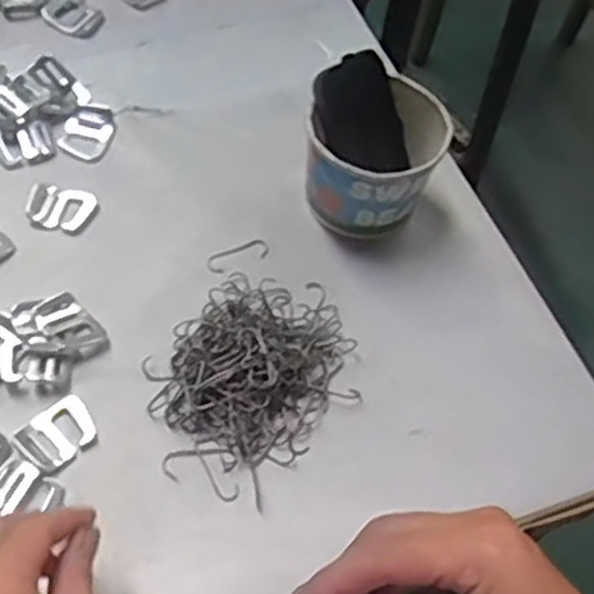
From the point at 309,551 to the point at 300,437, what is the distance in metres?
0.07

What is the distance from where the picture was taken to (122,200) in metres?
0.57

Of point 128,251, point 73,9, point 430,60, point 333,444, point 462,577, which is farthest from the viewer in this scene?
point 430,60

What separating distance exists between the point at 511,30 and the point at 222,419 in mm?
1082

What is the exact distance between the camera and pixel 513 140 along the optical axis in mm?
1730

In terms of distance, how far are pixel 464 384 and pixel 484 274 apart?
0.09 metres

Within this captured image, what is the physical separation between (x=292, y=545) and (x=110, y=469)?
0.375 ft

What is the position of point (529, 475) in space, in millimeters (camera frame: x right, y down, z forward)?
(139, 107, 486)

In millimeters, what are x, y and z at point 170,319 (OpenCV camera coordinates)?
(-81, 14, 509)

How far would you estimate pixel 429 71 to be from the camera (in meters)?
1.78

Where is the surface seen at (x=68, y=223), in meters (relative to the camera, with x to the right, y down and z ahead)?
(-0.160, -0.052, 0.552)

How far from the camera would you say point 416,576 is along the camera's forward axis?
0.965 feet

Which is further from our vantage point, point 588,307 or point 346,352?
point 588,307

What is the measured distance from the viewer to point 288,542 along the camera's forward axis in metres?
0.45

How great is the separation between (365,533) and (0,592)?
0.479ft

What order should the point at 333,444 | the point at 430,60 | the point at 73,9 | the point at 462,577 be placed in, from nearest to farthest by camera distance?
the point at 462,577, the point at 333,444, the point at 73,9, the point at 430,60

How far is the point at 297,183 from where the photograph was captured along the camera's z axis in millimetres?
590

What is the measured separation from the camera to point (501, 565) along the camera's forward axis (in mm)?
290

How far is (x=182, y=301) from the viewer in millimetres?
521

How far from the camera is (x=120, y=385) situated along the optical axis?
487 millimetres

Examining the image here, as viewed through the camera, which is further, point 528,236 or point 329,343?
point 528,236

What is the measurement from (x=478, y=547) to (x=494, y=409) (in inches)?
9.16

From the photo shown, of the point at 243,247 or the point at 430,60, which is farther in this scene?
the point at 430,60
